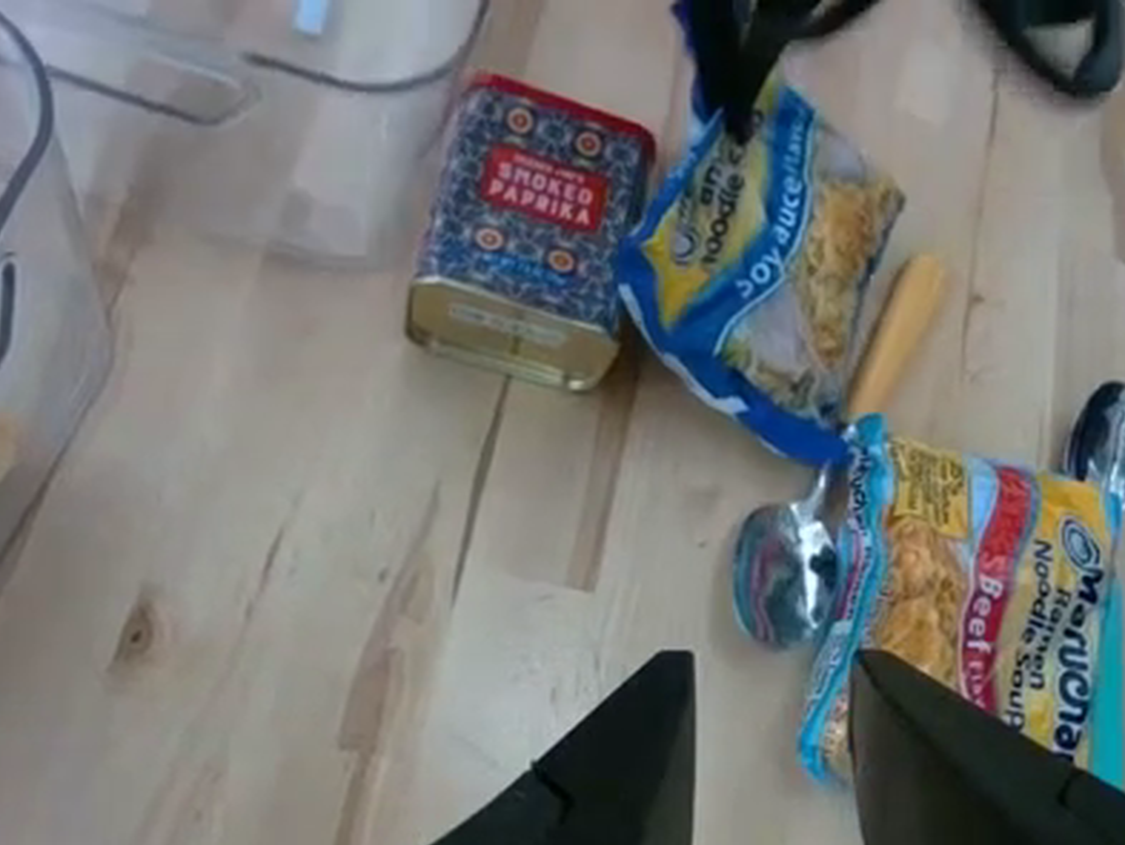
**What's the small patterned box's width in inches? Roughly is fine. Leave out the unit.**
2

**Let me know the depth of the small patterned box. Use inches. Roughly is fine. Leave out the unit.**
12

**How long is the small patterned box physically in inches? Roughly is fine. Leave out the unit.**
3

